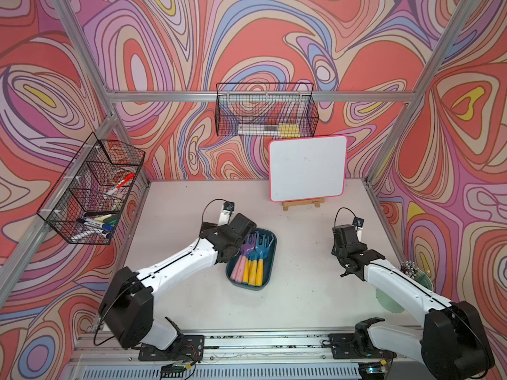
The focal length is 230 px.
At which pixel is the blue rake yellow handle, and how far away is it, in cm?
(262, 248), 90.8 cm
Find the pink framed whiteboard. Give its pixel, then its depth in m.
(306, 168), 1.036 m
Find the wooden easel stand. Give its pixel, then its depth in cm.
(285, 204), 107.8 cm
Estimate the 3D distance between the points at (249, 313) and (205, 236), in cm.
39.7
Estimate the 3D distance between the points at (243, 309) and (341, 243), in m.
0.411
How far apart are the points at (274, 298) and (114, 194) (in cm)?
68.2
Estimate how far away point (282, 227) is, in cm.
109.1
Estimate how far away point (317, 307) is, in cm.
83.1
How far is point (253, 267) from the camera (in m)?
0.874
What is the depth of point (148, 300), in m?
0.412
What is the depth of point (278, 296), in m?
0.861
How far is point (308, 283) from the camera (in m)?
0.889
